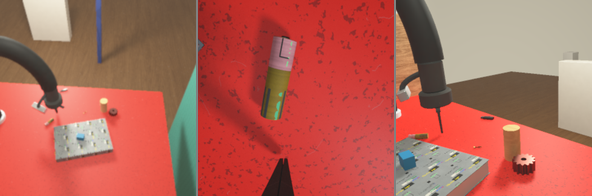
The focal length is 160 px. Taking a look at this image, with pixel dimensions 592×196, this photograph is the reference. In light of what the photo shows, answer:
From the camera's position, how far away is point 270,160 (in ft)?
0.416

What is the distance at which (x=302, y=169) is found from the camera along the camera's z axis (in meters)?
0.129

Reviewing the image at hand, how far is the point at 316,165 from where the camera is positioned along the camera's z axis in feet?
0.422

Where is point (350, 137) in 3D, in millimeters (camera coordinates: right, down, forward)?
(42, 31, 122)

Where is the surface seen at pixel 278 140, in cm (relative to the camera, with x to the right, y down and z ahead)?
(-1.3, 3.3, 12.3)

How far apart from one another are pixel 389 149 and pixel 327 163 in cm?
5.0

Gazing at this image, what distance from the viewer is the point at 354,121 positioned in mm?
119

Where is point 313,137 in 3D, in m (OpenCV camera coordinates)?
(0.013, 0.031, 0.122)

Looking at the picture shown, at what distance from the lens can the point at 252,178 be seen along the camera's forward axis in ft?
0.431

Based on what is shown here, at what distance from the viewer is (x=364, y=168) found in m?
0.130

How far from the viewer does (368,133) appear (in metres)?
0.122

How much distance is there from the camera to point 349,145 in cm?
12.4

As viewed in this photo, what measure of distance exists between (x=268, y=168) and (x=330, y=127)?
59mm

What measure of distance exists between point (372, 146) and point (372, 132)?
0.012 m

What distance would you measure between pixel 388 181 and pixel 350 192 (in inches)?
1.30

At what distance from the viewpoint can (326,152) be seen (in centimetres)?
12.6
